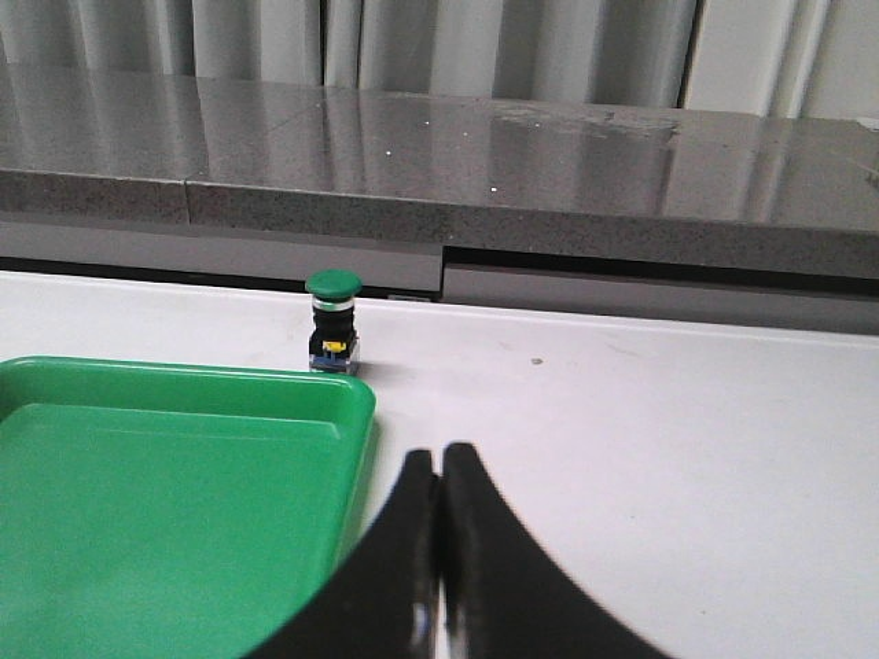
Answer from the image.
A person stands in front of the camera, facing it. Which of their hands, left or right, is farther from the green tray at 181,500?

left

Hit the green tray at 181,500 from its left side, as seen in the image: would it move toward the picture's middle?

yes

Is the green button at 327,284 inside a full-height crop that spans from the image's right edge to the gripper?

no

